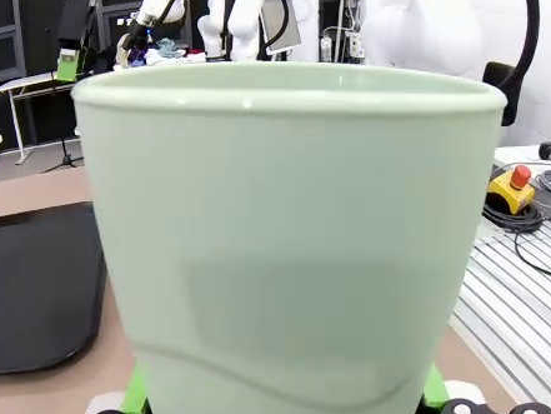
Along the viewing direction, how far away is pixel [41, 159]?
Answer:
It's about 3924 millimetres away.
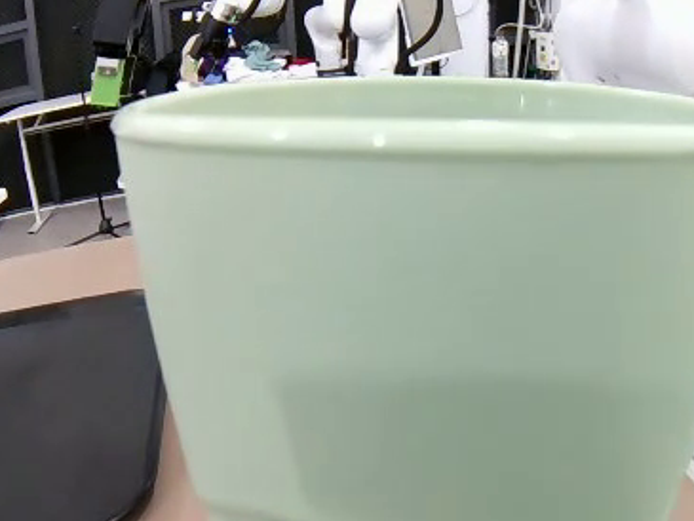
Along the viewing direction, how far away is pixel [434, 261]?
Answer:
It's about 57 millimetres away.
